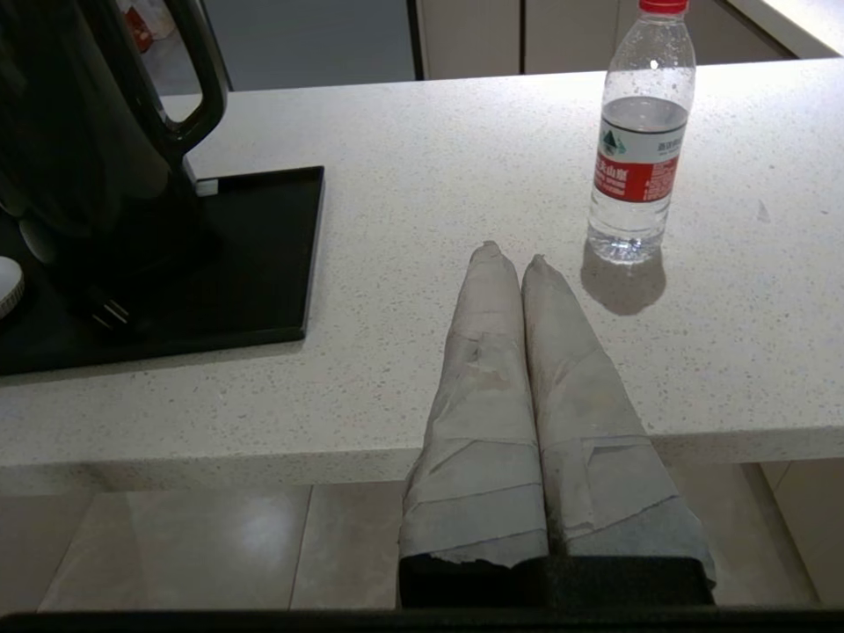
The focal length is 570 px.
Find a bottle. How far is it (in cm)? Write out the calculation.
Pixel: (649, 82)
Edges: (600, 123), (683, 135)
Apparent size = √((683 − 600)² + (135 − 123)²) = 84 px
True size ≈ 5.7 cm
Depth = focal length × true size ÷ apparent size = 570 × 5.7 ÷ 84 = 38.7 cm
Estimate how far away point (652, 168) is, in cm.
40.3
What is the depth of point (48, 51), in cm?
36.0
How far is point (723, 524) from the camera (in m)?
1.05
